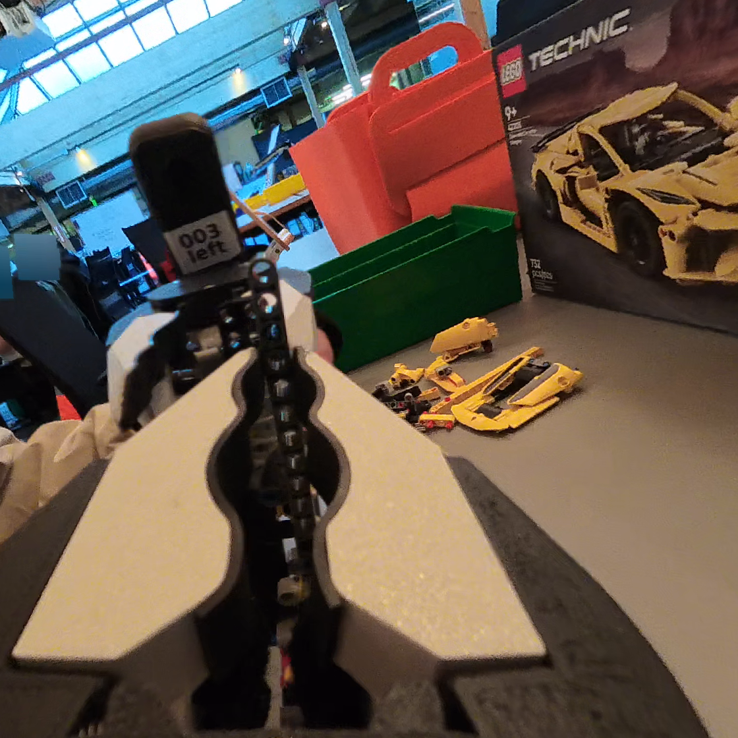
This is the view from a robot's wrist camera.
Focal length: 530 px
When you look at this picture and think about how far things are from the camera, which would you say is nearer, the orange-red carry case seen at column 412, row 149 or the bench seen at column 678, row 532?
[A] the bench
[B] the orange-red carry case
A
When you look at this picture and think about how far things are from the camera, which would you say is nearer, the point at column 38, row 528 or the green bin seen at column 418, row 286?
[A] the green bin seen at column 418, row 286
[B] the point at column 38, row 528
B
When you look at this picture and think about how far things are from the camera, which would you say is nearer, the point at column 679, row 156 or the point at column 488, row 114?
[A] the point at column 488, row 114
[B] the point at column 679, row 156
B
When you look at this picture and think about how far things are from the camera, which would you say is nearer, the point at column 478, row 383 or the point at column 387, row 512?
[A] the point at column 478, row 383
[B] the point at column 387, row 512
B
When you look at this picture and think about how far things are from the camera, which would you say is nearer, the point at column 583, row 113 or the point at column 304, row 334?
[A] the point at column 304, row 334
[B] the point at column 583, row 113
A
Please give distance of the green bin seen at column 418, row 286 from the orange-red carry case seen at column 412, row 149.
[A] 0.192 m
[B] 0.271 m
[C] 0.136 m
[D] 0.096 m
B
